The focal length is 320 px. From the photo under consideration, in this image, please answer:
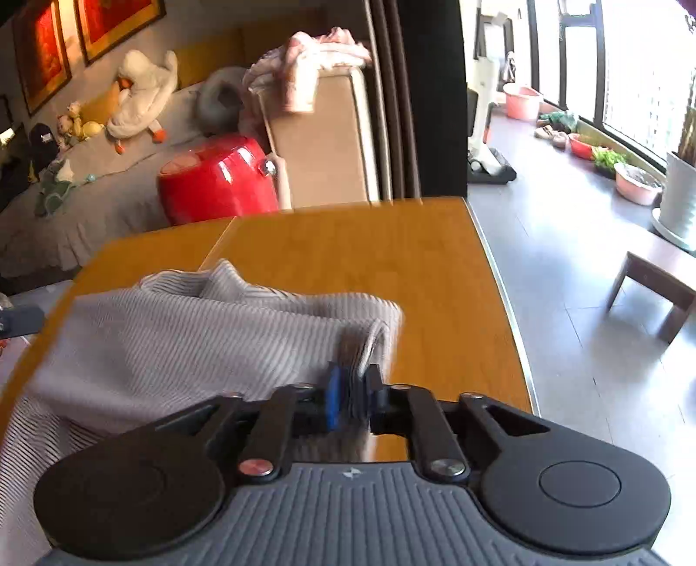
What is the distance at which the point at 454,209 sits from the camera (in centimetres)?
31.2

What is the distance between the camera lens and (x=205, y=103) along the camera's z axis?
1.094 metres

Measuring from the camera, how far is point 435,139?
108.6cm

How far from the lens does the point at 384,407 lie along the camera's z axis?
0.093 metres

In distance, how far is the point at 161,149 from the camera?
1.256 meters

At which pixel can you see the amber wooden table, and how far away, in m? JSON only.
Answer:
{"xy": [391, 261], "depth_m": 0.263}

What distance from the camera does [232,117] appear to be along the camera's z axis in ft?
3.686

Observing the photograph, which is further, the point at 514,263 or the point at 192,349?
the point at 514,263

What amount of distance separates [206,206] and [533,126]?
299.7 centimetres

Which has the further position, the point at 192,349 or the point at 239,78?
the point at 239,78

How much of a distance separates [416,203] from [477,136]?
138.0 centimetres

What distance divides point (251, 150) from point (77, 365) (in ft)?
1.760

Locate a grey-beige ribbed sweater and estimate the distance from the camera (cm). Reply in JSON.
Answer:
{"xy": [183, 340], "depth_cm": 15.8}

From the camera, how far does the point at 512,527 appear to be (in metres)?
0.038

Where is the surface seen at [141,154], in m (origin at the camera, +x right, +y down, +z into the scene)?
(-1.084, -0.730, 1.297)

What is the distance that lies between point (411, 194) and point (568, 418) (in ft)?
2.751

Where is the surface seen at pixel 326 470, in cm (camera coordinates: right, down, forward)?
(-0.5, 3.4, 5.7)

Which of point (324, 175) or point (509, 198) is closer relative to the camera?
point (324, 175)

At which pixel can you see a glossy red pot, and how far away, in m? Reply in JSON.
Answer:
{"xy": [217, 179], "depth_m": 0.547}

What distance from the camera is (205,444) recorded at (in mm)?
61
